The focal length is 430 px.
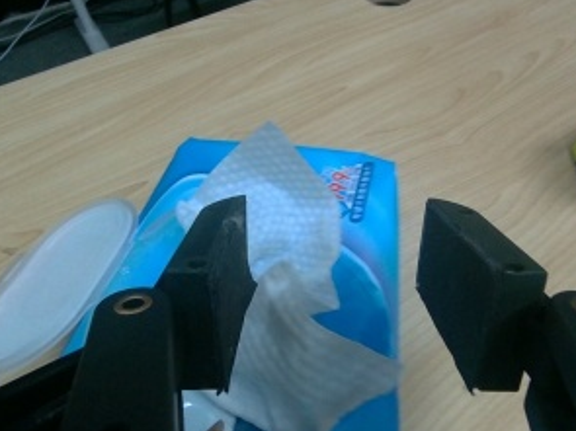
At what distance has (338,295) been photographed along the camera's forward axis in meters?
0.158

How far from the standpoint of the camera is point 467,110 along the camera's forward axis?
1.061 feet

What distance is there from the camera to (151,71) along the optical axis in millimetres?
388

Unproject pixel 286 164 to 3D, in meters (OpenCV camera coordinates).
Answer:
(-0.001, -0.018, 0.155)

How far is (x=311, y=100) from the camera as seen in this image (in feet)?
1.127

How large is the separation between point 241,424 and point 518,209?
0.217 m

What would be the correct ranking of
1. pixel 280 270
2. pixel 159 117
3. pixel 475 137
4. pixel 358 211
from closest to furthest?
pixel 280 270, pixel 358 211, pixel 475 137, pixel 159 117

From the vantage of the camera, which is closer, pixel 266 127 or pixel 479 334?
pixel 479 334

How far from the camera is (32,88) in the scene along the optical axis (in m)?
0.382

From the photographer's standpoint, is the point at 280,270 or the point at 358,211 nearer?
the point at 280,270

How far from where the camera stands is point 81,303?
0.503 ft

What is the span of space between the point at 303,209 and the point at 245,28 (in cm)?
32.7

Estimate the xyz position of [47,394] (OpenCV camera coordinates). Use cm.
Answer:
(-3.7, 2.8, 6.5)

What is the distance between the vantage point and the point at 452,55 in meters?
0.372

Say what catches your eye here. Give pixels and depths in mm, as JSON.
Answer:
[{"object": "white wipe", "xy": [286, 207], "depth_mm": 162}]

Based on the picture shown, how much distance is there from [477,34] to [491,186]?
197 mm

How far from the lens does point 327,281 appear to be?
134mm

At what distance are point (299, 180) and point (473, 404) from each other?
133 mm
